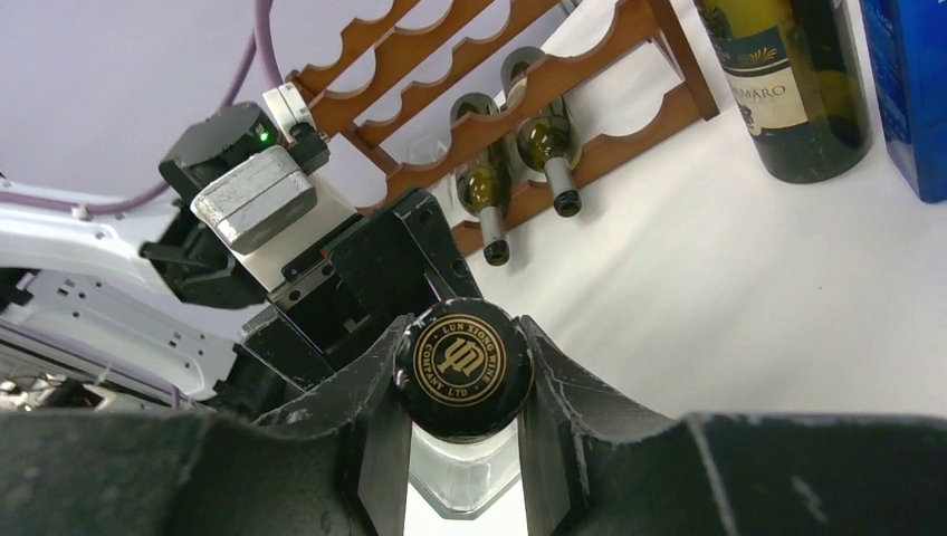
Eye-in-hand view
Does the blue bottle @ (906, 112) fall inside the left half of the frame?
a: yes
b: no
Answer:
b
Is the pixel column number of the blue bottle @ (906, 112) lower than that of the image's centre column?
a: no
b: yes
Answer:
a
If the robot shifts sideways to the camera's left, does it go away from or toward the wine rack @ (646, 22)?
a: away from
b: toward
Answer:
a
